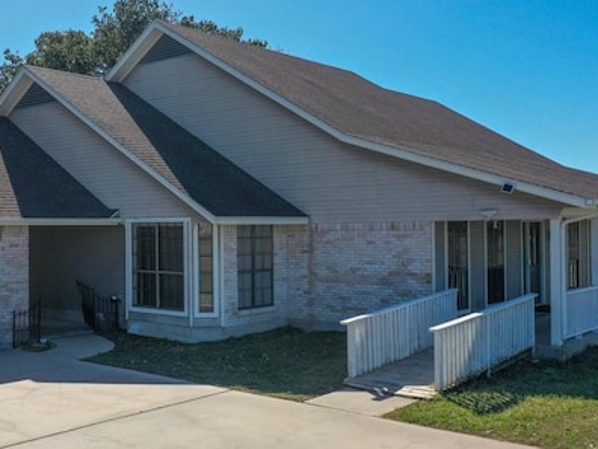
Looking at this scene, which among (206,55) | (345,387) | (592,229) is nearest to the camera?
(345,387)

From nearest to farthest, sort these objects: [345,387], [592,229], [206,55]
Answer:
[345,387] → [592,229] → [206,55]

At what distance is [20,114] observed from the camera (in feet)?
59.2

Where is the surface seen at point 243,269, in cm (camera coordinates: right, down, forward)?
(-117, 95, 1494)

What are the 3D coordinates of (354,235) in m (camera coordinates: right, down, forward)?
(1.12, 0.21, 14.73)

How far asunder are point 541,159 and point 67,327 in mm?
15847

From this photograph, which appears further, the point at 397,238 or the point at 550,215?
the point at 397,238

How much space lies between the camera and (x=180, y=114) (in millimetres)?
17834

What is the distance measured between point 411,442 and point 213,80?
11415 mm

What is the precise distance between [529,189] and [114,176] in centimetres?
867

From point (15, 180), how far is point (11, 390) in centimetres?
633

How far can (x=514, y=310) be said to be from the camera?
1165cm

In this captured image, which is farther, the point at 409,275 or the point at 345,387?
the point at 409,275

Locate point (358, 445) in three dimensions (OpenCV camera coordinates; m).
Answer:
(0.63, 2.35, 7.67)

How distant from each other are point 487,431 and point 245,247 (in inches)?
303

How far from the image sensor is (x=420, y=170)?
44.8 ft

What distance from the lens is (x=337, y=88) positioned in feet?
67.1

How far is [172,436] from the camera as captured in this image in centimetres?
786

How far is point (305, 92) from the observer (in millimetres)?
17158

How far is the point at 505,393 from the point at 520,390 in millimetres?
444

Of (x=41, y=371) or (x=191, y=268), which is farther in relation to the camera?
(x=191, y=268)

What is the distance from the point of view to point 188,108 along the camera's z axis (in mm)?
17616

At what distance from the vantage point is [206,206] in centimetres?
1366
